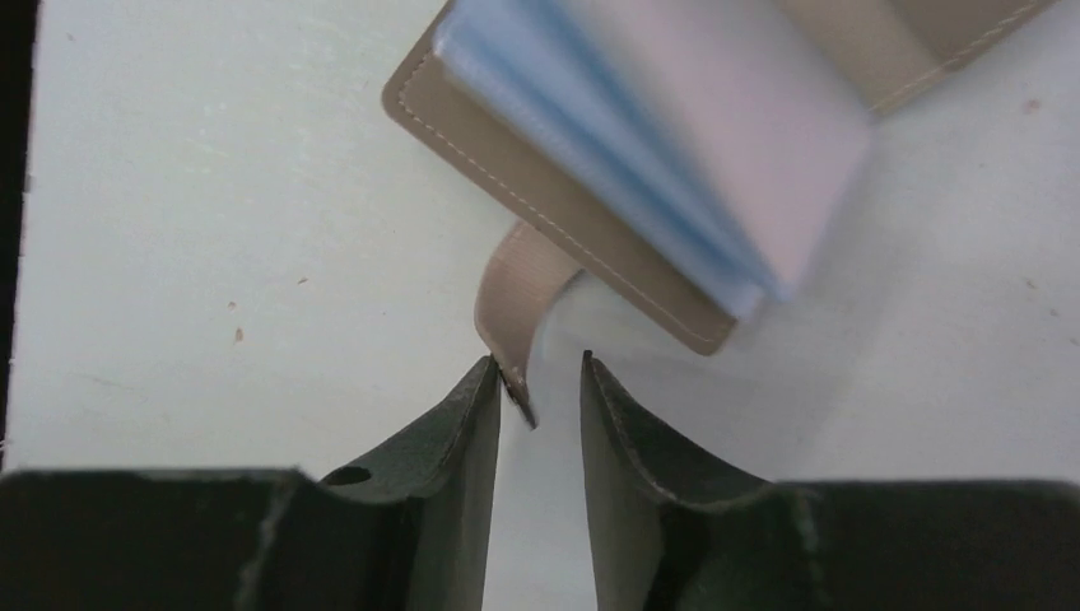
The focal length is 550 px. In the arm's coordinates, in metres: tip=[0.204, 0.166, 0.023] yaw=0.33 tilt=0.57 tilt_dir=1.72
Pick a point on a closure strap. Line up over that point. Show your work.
Closure strap: pixel (516, 288)
Going straight down, the gripper lands at: (533, 346)
Gap right in the image ≈ -0.004 m
Gap up in the image ≈ 0.018 m
Image right, in the arm's axes = (cos(yaw), sin(yaw)) = (cos(0.33), sin(0.33)) = (0.946, 0.324)
Image up, in the arm's axes = (-sin(yaw), cos(yaw)) = (-0.324, 0.946)
Move = gap right × image right + gap up × image up = -0.004 × (0.946, 0.324) + 0.018 × (-0.324, 0.946) = (-0.010, 0.016) m
New position = tip + move = (0.204, 0.166) + (-0.010, 0.016) = (0.194, 0.182) m
Length of the move = √((-0.010)² + 0.016²) = 0.019 m
Lined up before the move (within 0.02 m)? 0.019 < 0.02, so yes
